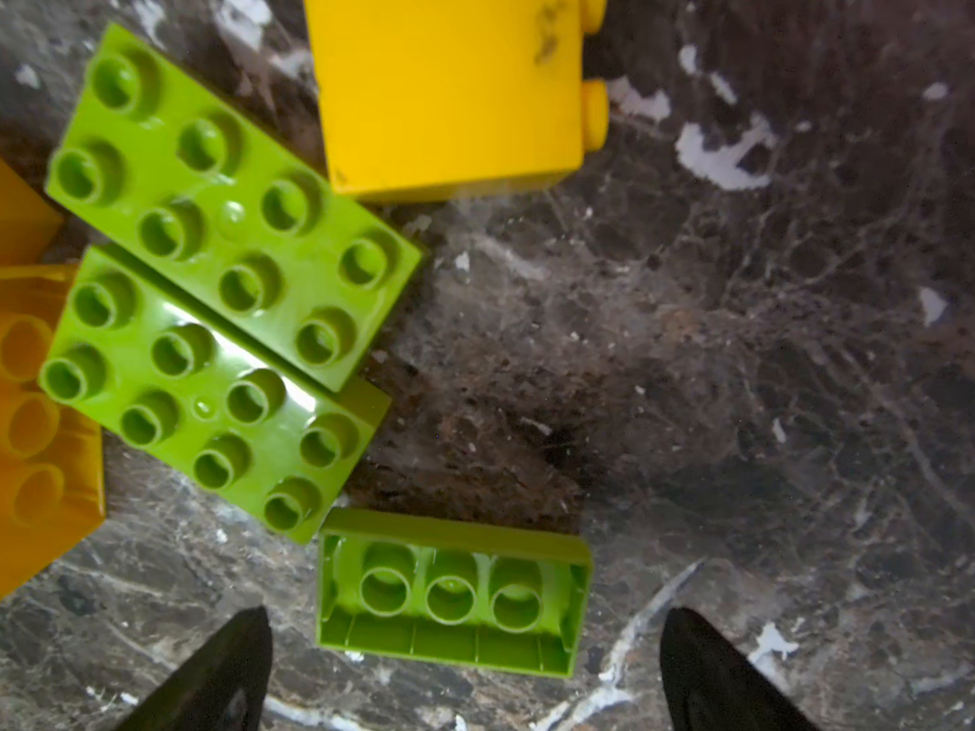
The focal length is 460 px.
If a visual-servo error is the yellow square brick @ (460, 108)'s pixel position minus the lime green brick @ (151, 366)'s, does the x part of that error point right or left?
right

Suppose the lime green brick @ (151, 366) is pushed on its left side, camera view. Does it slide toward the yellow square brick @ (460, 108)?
yes

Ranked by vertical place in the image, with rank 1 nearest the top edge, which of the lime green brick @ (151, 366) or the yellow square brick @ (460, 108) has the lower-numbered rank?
the yellow square brick

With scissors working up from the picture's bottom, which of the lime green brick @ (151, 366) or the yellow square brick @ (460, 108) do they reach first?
the lime green brick

